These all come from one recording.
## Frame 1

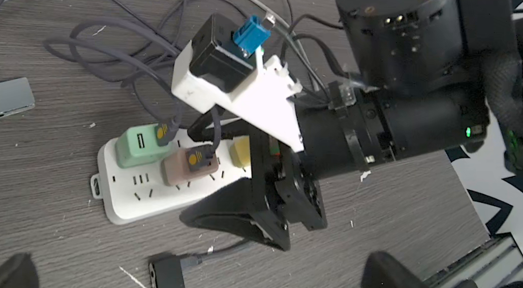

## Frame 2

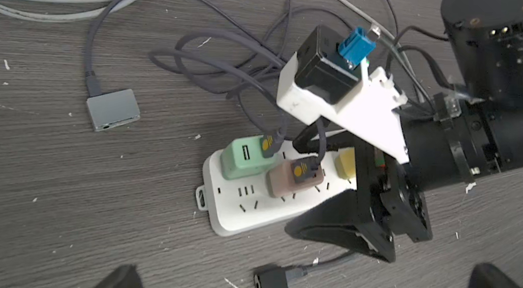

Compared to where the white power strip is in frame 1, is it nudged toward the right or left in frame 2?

right

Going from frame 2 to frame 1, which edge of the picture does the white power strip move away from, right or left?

right

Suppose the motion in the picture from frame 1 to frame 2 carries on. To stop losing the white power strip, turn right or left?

right

